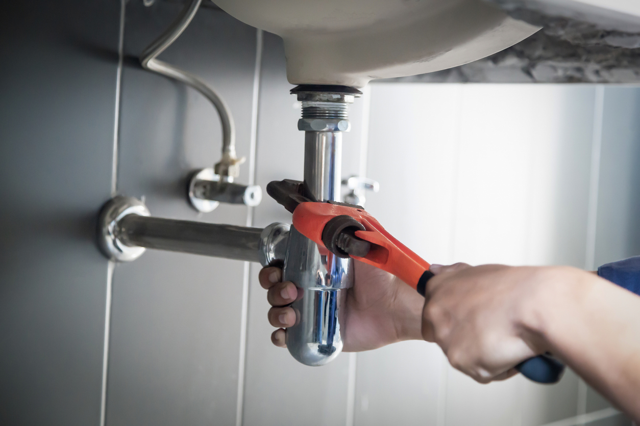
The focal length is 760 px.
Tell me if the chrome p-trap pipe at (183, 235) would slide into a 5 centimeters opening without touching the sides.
Yes.
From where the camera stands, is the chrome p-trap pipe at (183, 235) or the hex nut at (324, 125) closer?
The hex nut.
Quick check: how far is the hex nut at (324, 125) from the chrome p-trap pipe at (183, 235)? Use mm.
Approximately 230 millimeters.
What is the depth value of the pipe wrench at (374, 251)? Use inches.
Approximately 24.1 inches.
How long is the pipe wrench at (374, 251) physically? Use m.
Approximately 0.282 meters.
